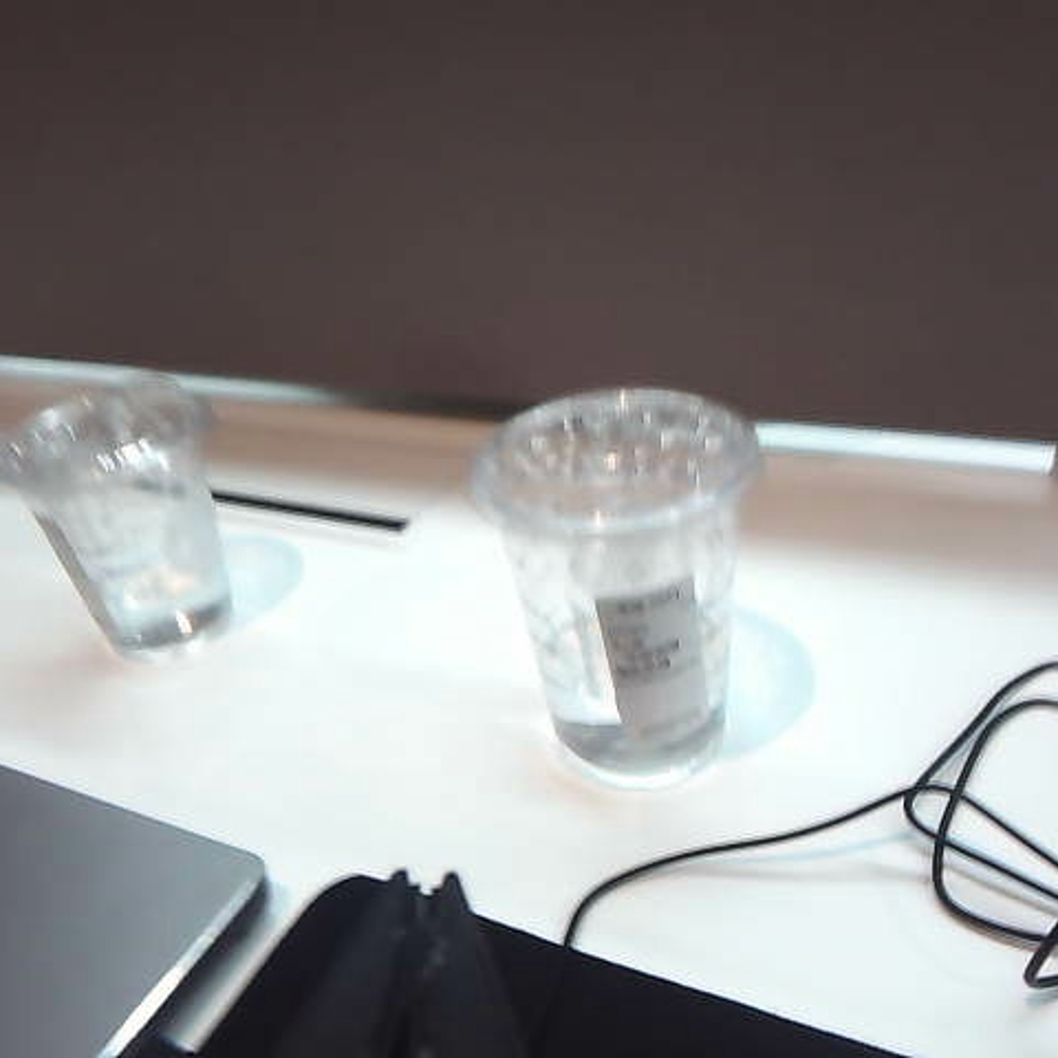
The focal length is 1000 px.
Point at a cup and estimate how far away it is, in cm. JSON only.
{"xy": [611, 490], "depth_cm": 31.7}
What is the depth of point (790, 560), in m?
0.478
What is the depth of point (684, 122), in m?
0.487
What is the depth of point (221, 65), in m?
0.594
